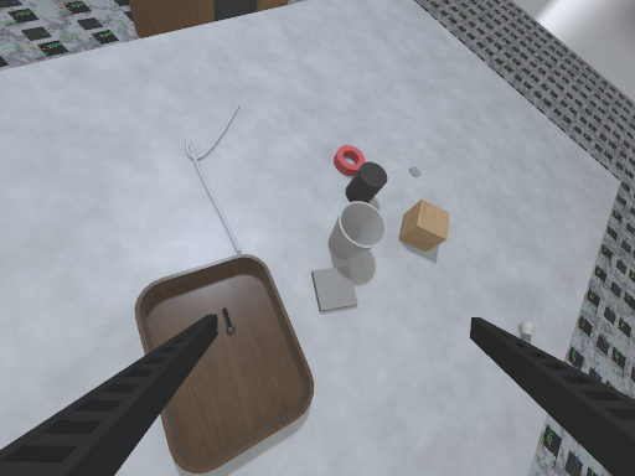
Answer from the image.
is the camera less than 80 cm away from the cup seen at (359, 228)
Yes.

is the camera less than 28 cm away from the bolt seen at (227, 321)
No.

is the camera less than 50 cm away from the tray seen at (236, 368)
Yes.

